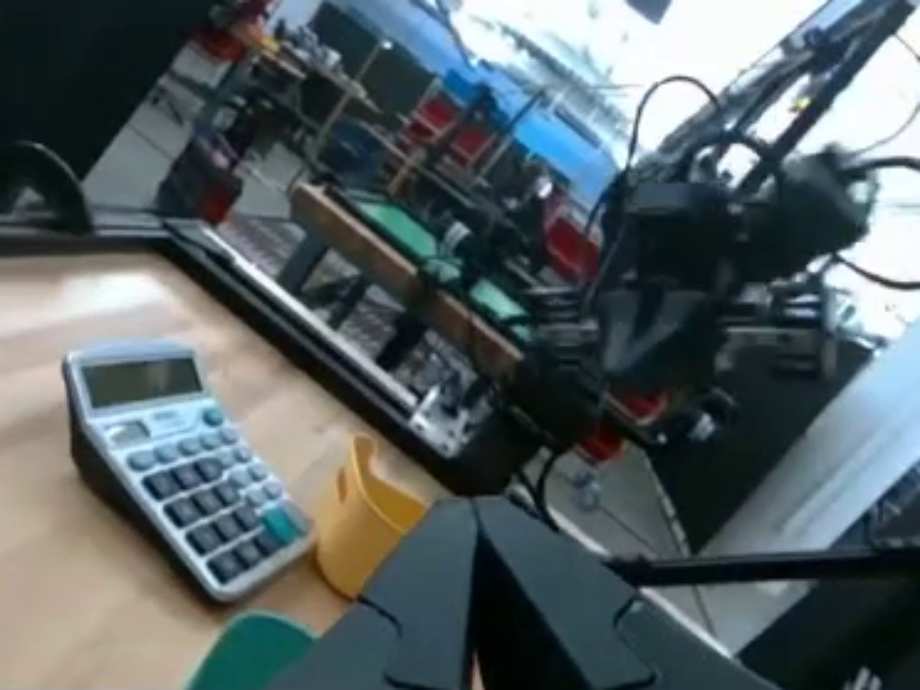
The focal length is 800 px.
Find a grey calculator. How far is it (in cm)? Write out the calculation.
Pixel: (171, 468)
Opposite edges: (92, 347), (256, 588)
Apparent size = √((256 - 92)² + (588 - 347)²) = 292 px
Real size ≈ 14.9 cm
Distance = focal length · real size / apparent size = 800 · 14.9 / 292 = 40.8 cm
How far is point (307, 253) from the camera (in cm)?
185.9
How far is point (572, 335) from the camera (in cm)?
53.6
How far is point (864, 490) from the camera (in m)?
4.410
